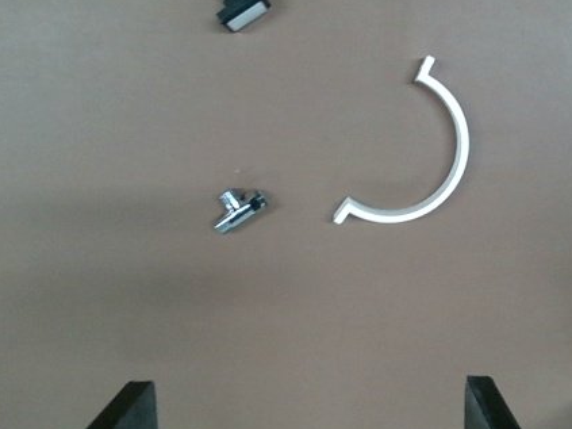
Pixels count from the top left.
distance from camera to pixel x=450, y=180? A rough figure will do.
Answer: 529 mm
Depth of pixel x=564, y=84 from the viewer? A rough figure will do.
Answer: 511 mm
Depth to pixel x=75, y=222, please. A rough figure will do.
Answer: 594 mm
